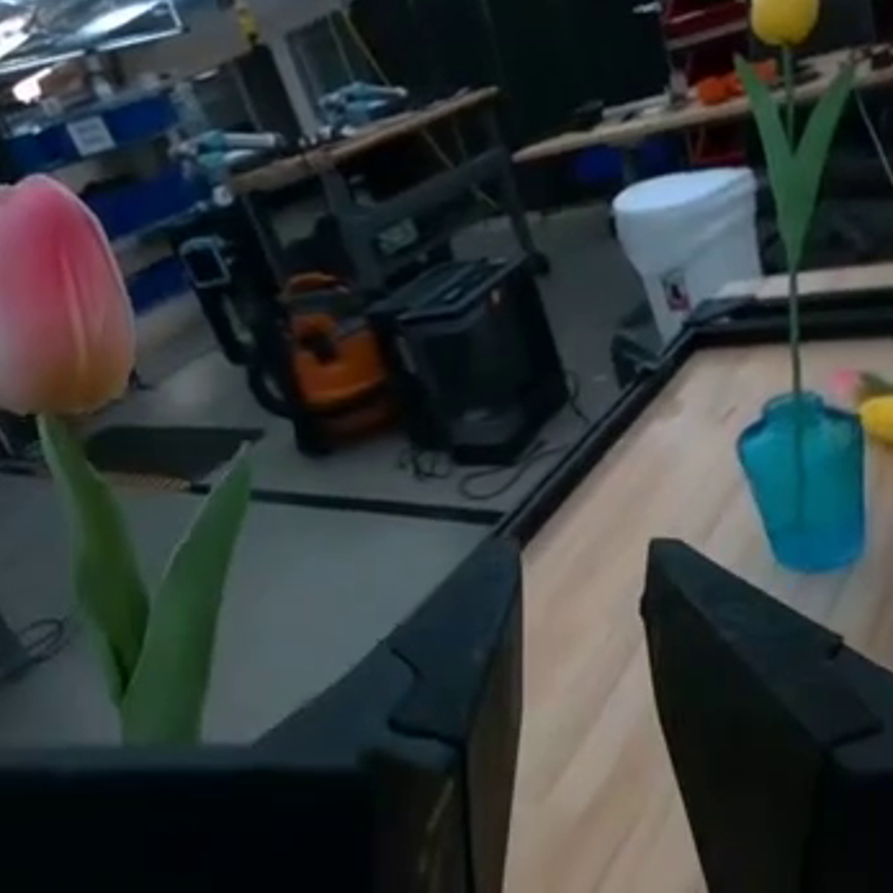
- Which side of the image has the bloom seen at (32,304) in it, left or right?
- left
- If you stood in front of the camera looking at it, would the bloom be on your right?
- yes
- If the gripper swept sideways toward the leaf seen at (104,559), which of its sides, right or left, would the gripper reach first, as seen from the camera?
- right
- Which direction, left or right, would you tug the leaf to get it nearer the middle of the image?
- right
